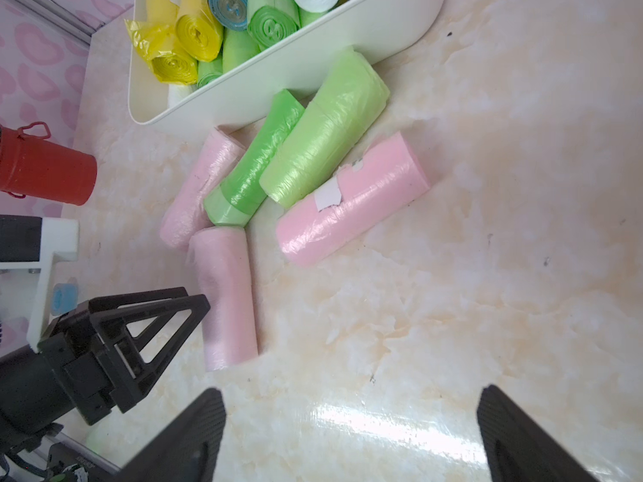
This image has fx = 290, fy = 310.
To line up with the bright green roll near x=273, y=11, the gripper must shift left.
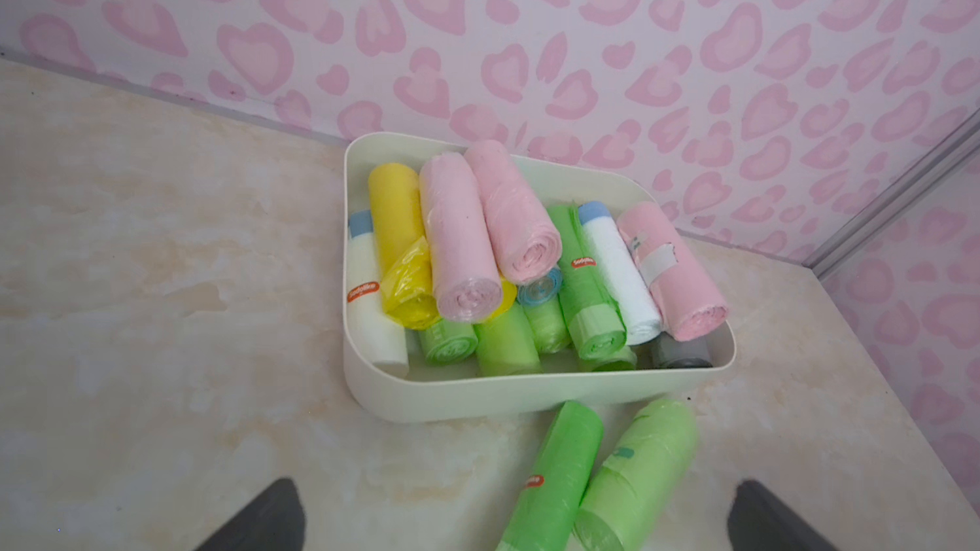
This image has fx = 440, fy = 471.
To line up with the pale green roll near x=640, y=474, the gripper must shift right.
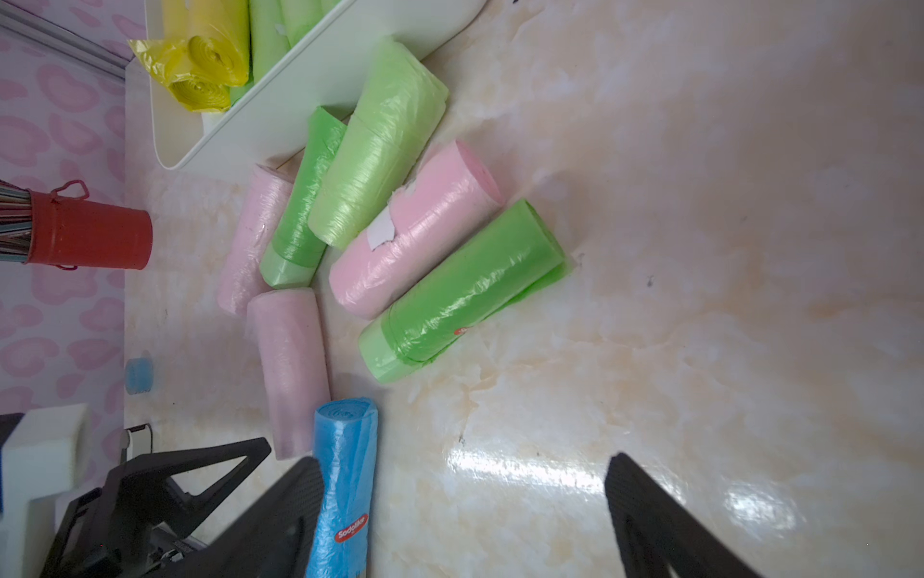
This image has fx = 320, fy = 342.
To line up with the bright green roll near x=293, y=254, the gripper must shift left.
